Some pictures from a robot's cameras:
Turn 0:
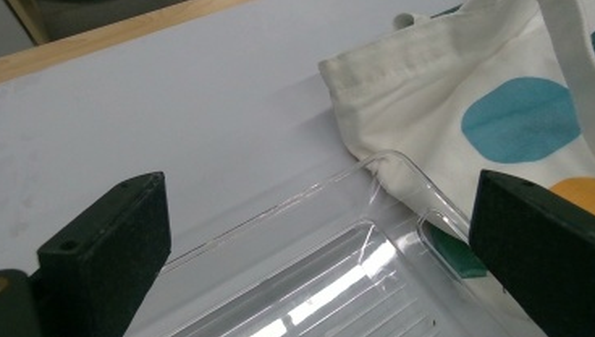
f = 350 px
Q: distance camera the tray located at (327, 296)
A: Roughly 0.216 m.
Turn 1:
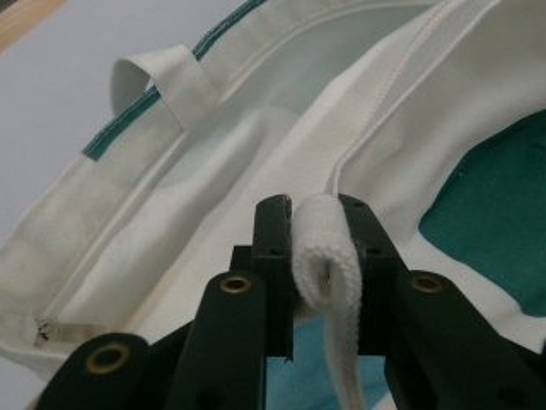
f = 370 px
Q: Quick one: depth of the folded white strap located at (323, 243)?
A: Roughly 0.079 m.
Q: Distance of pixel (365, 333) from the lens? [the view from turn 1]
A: The depth is 0.080 m.
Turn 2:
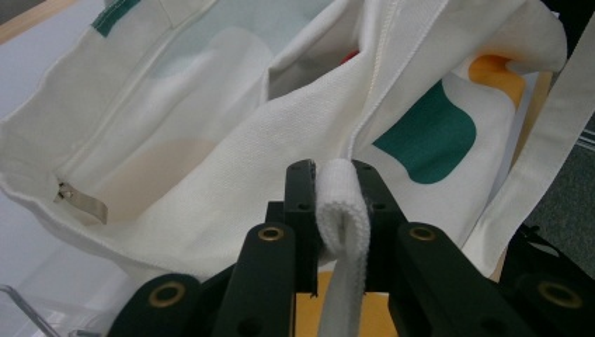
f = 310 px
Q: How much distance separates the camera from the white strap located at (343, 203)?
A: Estimated at 0.078 m.
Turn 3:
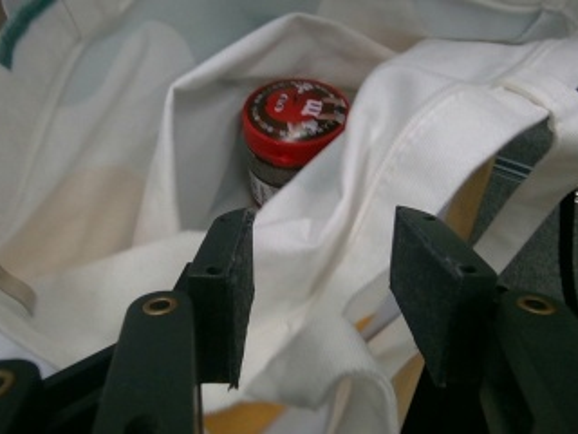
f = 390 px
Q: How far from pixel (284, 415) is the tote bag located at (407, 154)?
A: 0.138 m or so.
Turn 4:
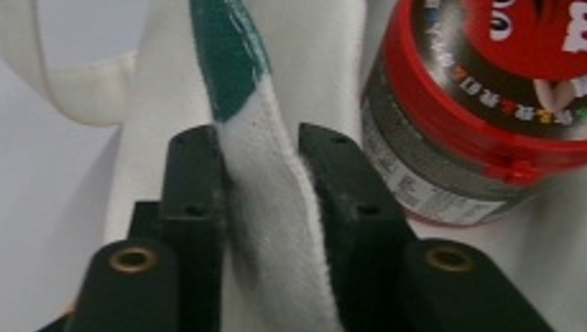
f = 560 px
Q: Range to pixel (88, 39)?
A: Maybe 0.216 m.
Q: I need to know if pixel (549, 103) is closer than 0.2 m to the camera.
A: yes
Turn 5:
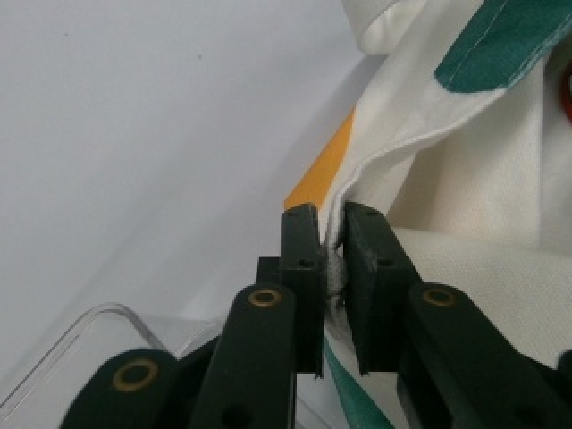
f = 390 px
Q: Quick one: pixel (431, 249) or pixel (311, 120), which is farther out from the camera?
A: Pixel (311, 120), it's more distant.
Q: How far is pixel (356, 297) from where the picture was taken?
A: Somewhere near 0.086 m.
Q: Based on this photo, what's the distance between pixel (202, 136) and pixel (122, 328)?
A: Around 0.101 m, point to point.
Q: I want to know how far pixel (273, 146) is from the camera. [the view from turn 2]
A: Close to 0.143 m.
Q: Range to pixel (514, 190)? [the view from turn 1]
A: The camera is 0.222 m from pixel (514, 190).
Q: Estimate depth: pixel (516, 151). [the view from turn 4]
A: Looks like 0.133 m.
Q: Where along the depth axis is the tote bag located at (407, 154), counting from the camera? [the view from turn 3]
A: 0.156 m from the camera.
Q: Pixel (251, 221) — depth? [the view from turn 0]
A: Pixel (251, 221) sits about 0.245 m away.
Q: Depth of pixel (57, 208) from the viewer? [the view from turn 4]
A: 0.192 m or so.
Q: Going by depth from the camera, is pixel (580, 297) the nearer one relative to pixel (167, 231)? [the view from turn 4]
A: no
